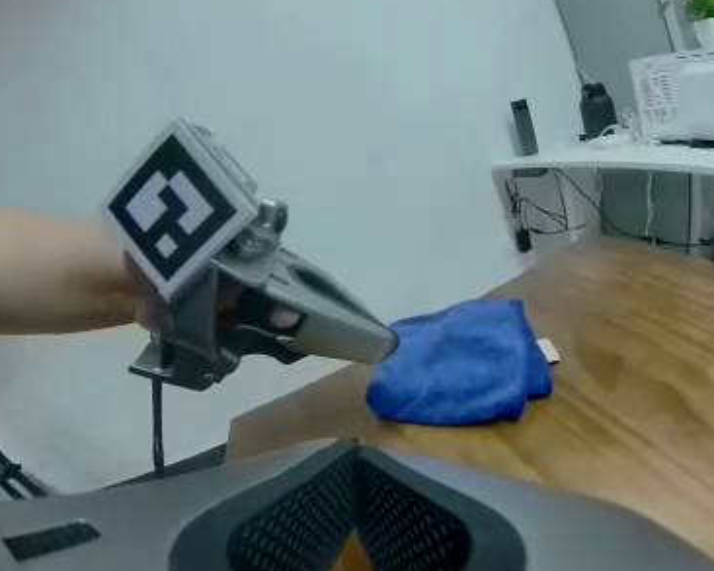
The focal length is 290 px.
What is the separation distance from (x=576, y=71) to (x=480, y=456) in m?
1.75

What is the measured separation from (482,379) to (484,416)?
0.03 m

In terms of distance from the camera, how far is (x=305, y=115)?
0.91 meters

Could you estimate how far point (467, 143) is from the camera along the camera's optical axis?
41.66 inches

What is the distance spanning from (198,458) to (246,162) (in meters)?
1.17

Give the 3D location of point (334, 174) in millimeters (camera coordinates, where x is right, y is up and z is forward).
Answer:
(-78, 385, 990)

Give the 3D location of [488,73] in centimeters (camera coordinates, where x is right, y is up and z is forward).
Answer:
(52.3, 85.9, 98.7)

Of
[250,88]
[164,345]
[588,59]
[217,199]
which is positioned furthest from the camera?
[588,59]

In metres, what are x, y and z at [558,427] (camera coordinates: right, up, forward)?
(0.150, -0.105, 0.180)

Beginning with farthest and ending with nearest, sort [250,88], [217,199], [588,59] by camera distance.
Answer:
1. [588,59]
2. [250,88]
3. [217,199]

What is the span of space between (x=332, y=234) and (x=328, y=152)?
0.28 metres

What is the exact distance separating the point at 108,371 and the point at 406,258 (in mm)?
1220

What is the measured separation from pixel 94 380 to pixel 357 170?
126.5cm

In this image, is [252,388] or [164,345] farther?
[252,388]

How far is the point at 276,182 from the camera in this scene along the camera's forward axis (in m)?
0.95

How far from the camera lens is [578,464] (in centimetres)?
14.9

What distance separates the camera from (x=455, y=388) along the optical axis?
0.23m

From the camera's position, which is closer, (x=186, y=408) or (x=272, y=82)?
(x=272, y=82)

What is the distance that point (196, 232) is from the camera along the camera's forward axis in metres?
0.12

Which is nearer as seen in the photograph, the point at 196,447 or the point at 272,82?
the point at 272,82

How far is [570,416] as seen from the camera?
18.3cm

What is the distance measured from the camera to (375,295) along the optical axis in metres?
1.16

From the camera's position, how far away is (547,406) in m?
0.20
